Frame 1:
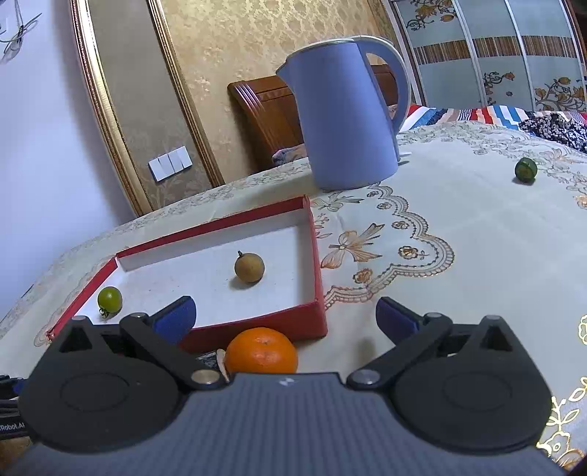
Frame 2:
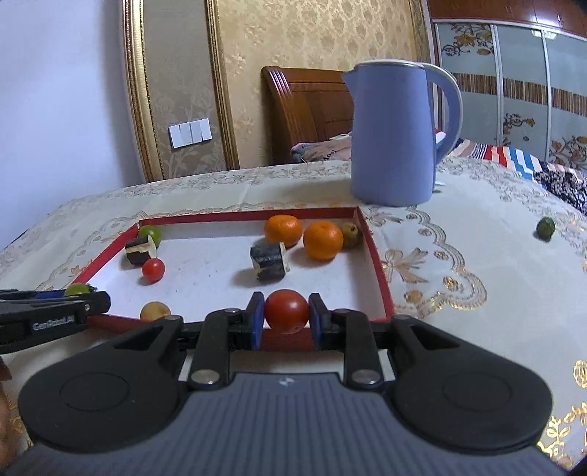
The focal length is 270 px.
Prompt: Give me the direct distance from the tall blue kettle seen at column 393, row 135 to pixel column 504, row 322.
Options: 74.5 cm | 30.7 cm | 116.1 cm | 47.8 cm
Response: 30.7 cm

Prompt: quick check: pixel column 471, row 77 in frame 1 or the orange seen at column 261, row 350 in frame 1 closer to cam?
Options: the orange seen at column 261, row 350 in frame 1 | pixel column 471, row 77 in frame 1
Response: the orange seen at column 261, row 350 in frame 1

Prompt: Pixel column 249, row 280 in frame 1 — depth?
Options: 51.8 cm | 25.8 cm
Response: 25.8 cm

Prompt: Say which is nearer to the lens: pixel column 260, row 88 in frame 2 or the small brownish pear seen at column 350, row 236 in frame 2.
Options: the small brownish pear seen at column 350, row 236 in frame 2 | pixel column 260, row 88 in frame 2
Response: the small brownish pear seen at column 350, row 236 in frame 2

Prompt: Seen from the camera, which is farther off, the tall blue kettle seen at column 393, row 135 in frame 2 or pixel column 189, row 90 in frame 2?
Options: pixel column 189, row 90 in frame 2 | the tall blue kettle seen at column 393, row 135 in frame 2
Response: pixel column 189, row 90 in frame 2

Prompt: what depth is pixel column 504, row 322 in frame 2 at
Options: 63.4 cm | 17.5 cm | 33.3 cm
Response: 17.5 cm

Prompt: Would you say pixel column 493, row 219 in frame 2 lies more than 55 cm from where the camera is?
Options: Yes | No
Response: No

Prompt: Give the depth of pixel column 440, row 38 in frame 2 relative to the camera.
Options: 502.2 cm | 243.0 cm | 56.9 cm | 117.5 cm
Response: 243.0 cm

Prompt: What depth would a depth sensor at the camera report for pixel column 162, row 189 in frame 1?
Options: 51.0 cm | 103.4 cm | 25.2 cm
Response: 103.4 cm

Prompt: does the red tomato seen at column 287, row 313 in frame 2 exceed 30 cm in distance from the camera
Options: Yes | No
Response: No

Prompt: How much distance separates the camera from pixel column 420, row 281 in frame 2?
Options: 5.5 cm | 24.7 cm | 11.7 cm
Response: 24.7 cm

